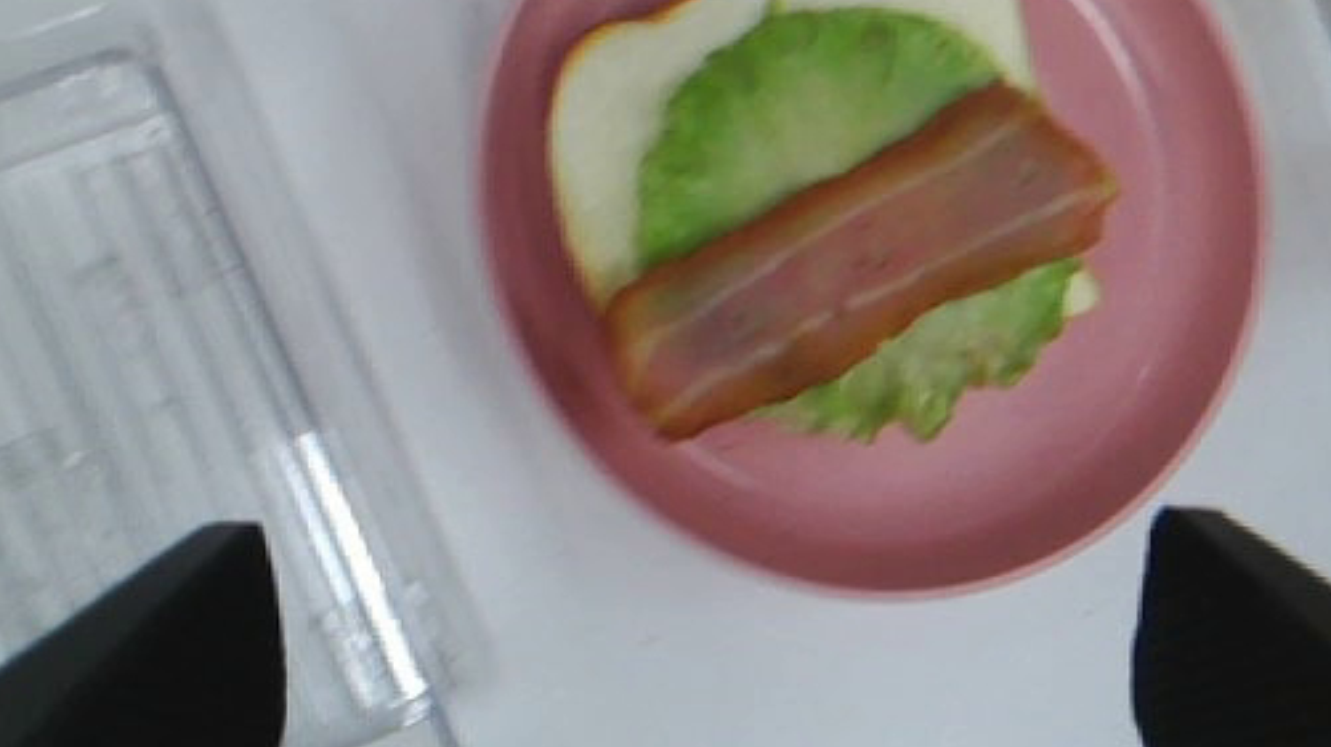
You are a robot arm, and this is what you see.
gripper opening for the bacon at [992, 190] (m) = 0.042
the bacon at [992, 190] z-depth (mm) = 334
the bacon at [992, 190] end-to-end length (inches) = 5.2
